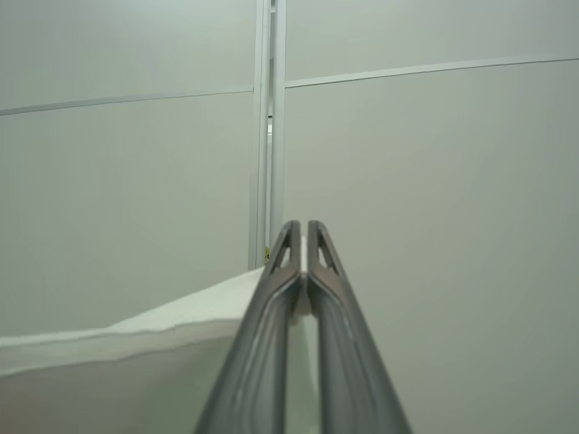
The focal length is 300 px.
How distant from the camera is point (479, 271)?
0.596 metres

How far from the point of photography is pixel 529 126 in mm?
627

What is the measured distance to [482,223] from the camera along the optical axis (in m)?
0.612

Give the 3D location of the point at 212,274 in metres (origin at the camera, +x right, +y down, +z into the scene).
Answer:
(-0.179, 0.133, 0.704)

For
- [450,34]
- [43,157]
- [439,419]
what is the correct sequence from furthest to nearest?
[43,157] > [450,34] > [439,419]

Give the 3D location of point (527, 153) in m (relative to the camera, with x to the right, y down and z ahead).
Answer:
(0.532, -0.143, 0.619)

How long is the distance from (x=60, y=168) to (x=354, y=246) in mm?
809

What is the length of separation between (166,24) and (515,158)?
1004 mm

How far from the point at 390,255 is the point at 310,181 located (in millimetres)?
248

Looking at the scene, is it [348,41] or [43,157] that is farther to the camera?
[43,157]

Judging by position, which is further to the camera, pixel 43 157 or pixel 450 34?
pixel 43 157

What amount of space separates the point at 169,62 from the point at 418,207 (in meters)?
0.778

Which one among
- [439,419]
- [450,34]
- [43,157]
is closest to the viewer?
[439,419]

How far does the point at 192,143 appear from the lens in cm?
78.4

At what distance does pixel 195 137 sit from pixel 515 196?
0.777m

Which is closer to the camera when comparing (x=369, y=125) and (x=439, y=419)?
(x=439, y=419)

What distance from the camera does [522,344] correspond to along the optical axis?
55.4 centimetres

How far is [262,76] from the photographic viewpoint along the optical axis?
779 mm

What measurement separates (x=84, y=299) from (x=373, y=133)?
0.800 metres

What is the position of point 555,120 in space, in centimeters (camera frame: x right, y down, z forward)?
(60.5, -21.9, 61.8)

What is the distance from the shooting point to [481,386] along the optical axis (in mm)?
554

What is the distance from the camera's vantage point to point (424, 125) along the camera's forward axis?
674 millimetres

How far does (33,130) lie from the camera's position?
868 mm
